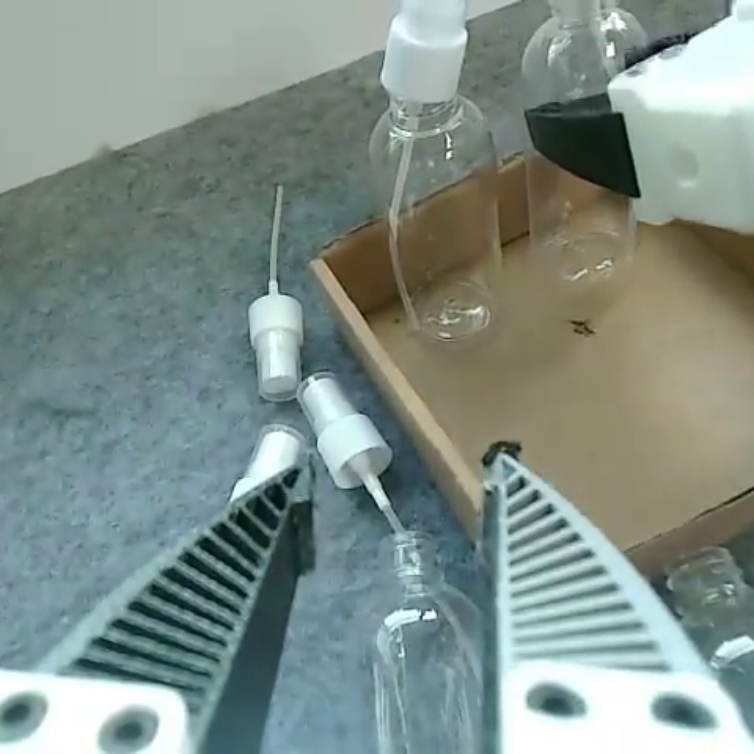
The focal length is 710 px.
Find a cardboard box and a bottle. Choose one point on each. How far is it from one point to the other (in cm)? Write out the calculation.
Cardboard box: at (682, 423), depth ≈ 24.3 cm
Bottle: at (431, 142), depth ≈ 22.1 cm
Offset in the image plane ≈ 12.6 cm
Depth offset = 24.3 − 22.1 = 2.2 cm
Straight-line distance = √(offset in the image plane² + depth offset²) = √(12.6² + 2.2²) = 12.8 cm
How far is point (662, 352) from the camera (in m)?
0.26
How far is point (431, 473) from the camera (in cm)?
25.0
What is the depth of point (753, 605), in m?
0.21
